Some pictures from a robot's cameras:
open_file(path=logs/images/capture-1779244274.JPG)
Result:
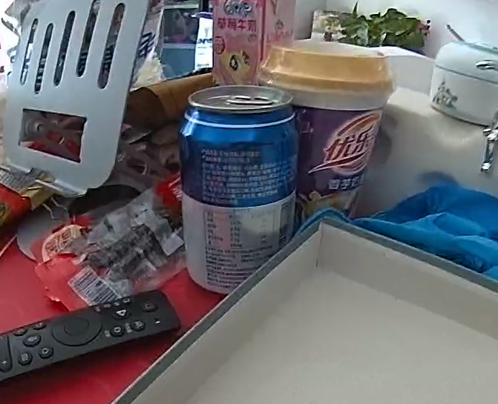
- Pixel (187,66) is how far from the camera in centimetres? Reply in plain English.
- Estimated at 229.3 cm.
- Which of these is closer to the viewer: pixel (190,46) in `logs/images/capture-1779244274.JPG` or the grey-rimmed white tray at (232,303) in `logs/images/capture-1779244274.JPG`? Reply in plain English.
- The grey-rimmed white tray at (232,303) in `logs/images/capture-1779244274.JPG`.
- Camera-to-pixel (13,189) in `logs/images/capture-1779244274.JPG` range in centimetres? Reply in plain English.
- I'd estimate 33.9 cm.
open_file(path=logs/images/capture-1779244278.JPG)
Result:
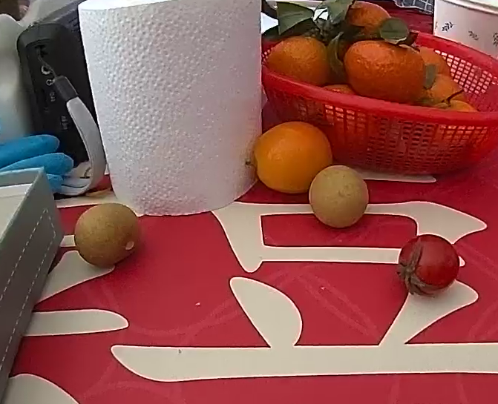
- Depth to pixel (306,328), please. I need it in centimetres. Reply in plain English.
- It's roughly 15.2 cm from the lens.
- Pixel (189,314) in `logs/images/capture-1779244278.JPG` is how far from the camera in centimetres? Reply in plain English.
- 16.1 cm or so.
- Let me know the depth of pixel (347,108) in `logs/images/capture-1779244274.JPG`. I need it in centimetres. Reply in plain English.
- Roughly 24.9 cm.
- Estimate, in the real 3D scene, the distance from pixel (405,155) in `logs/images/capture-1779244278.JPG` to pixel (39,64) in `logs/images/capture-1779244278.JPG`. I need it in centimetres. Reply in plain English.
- 19.4 cm
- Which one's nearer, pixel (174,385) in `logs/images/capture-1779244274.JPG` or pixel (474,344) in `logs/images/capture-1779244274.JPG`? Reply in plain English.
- Pixel (174,385) in `logs/images/capture-1779244274.JPG`, I think.
